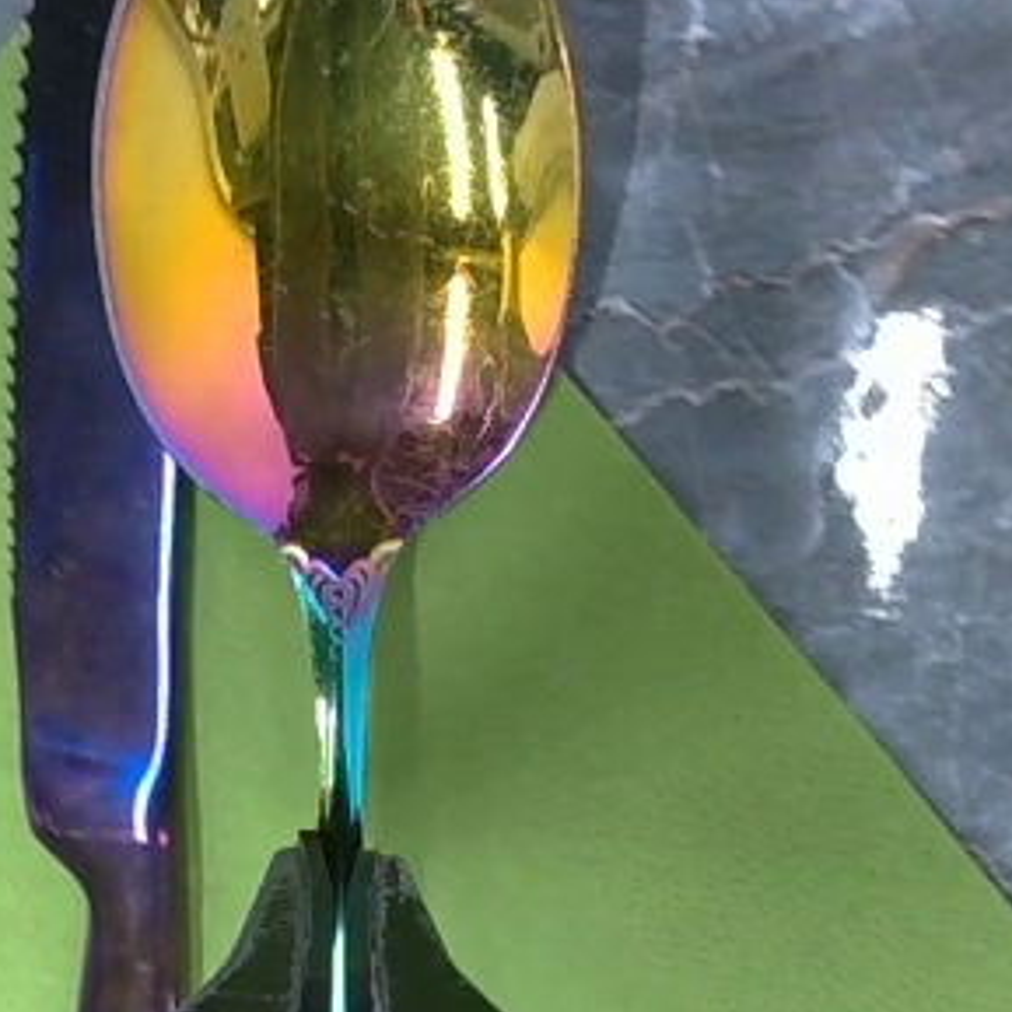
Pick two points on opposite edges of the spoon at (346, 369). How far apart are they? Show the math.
Actual span ≈ 3.8 cm
Edges: (127, 369), (551, 369)
Apparent span = 551 - 127 = 424 px
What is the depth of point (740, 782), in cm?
15.0
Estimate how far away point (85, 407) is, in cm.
14.5
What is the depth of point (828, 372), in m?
0.13
